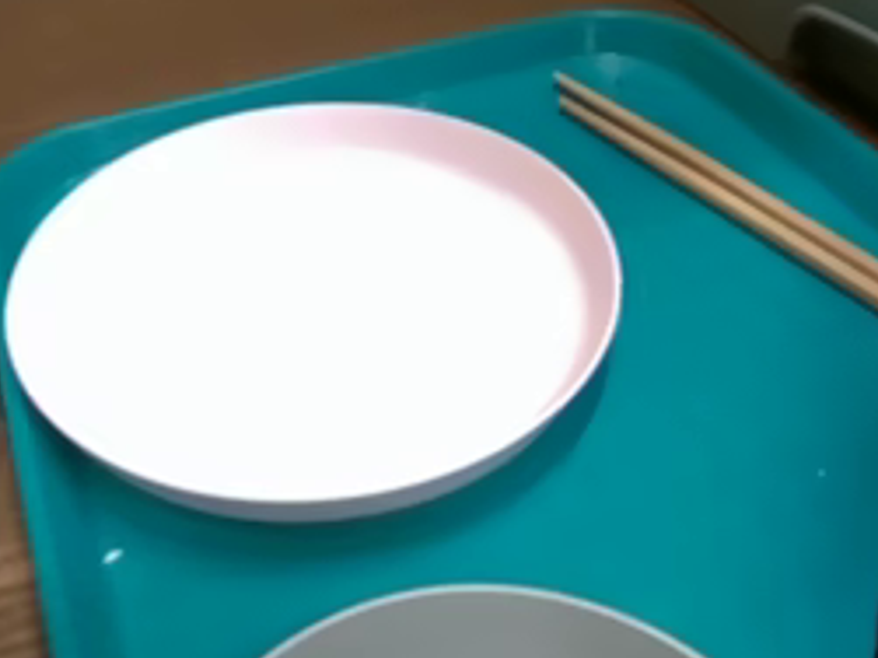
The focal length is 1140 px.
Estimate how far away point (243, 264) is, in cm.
38.0
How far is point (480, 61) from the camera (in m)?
0.479
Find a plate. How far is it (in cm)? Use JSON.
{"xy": [316, 292], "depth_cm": 36.8}
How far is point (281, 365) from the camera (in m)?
0.342
